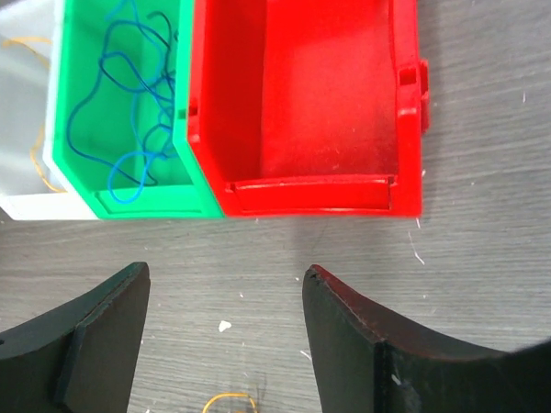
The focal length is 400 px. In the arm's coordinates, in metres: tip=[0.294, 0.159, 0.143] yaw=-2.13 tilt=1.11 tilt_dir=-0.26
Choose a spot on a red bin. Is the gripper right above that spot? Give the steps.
Red bin: pixel (308, 112)
Going straight down, the gripper lands at: (327, 277)
Error right in the image ~ -0.007 m
Error up in the image ~ 0.113 m
Image right, in the arm's axes = (cos(yaw), sin(yaw)) = (cos(-2.13), sin(-2.13)) = (-0.531, -0.848)
Image up, in the arm's axes = (-sin(yaw), cos(yaw)) = (0.848, -0.531)
Move = error right * image right + error up * image up = -0.007 * (-0.531, -0.848) + 0.113 * (0.848, -0.531) = (0.100, -0.054) m
New position = tip + move = (0.294, 0.159) + (0.100, -0.054) = (0.394, 0.105) m
Distance to move = sqrt(0.100**2 + (-0.054)**2) = 0.114 m
Lined up (within 0.02 m)? 0.114 >= 0.02, so no
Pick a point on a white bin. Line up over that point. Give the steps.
White bin: pixel (16, 83)
Going straight down, the gripper lands at: (327, 277)
Error right in the image ~ -0.282 m
Error up in the image ~ 0.189 m
Image right, in the arm's axes = (cos(yaw), sin(yaw)) = (cos(-2.13), sin(-2.13)) = (-0.531, -0.848)
Image up, in the arm's axes = (-sin(yaw), cos(yaw)) = (0.848, -0.531)
Move = error right * image right + error up * image up = -0.282 * (-0.531, -0.848) + 0.189 * (0.848, -0.531) = (0.310, 0.139) m
New position = tip + move = (0.294, 0.159) + (0.310, 0.139) = (0.604, 0.298) m
Distance to move = sqrt(0.310**2 + 0.139**2) = 0.340 m
Lined up to begin with (within 0.02 m)? 0.340 >= 0.02, so no
